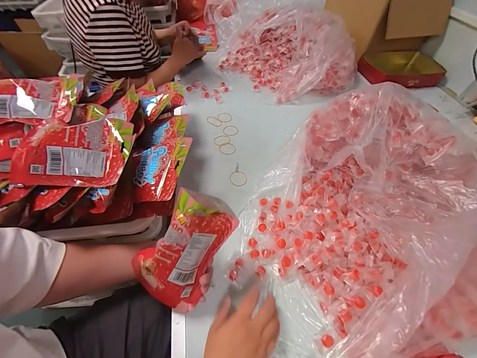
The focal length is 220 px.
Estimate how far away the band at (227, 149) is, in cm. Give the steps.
Edge pixels: (219, 149), (235, 149)
True size ≈ 5.3 cm
Size in the image = 235 - 219 = 16 px
Distance from the camera = focal length * true size / size in the image = 220 * 5.3 / 16 = 72.9 cm
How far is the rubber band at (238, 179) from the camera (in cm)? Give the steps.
Edge pixels: (229, 178), (247, 178)
True size ≈ 4.9 cm
Size in the image = 247 - 229 = 18 px
Distance from the camera = focal length * true size / size in the image = 220 * 4.9 / 18 = 59.9 cm
